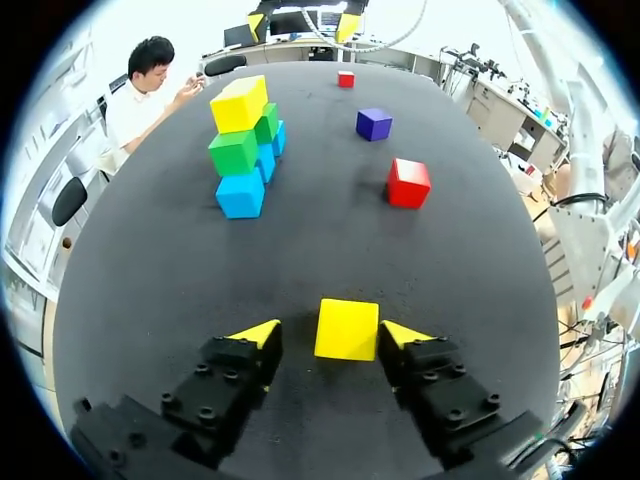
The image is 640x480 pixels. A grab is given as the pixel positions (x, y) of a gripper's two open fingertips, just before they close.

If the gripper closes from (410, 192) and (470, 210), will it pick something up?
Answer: No

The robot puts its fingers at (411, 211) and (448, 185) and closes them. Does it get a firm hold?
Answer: No

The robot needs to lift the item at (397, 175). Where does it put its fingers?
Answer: [[377, 185], [430, 193]]

